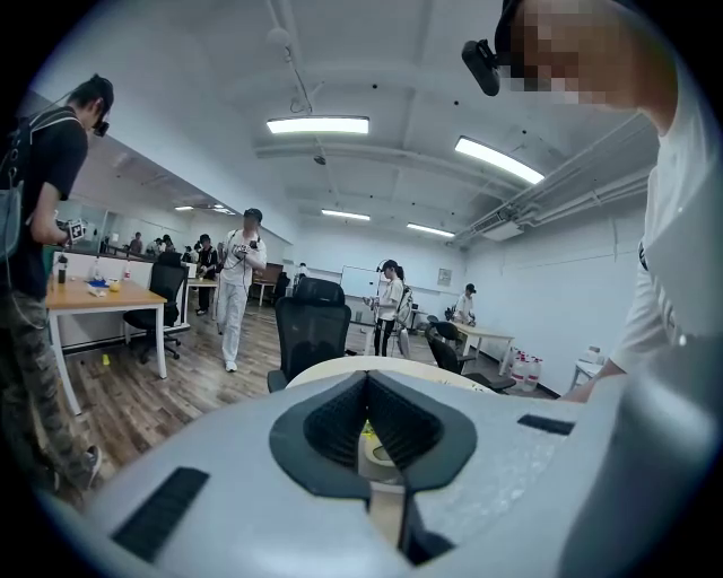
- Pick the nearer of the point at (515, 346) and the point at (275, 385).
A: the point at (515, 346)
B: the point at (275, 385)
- B
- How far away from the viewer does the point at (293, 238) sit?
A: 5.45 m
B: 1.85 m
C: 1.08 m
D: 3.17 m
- A
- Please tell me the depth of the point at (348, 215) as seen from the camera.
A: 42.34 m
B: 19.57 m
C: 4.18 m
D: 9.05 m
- C
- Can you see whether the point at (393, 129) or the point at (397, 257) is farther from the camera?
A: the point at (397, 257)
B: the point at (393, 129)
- A
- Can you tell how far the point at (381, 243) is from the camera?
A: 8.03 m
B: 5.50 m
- B
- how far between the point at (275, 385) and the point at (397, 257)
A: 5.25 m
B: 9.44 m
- A
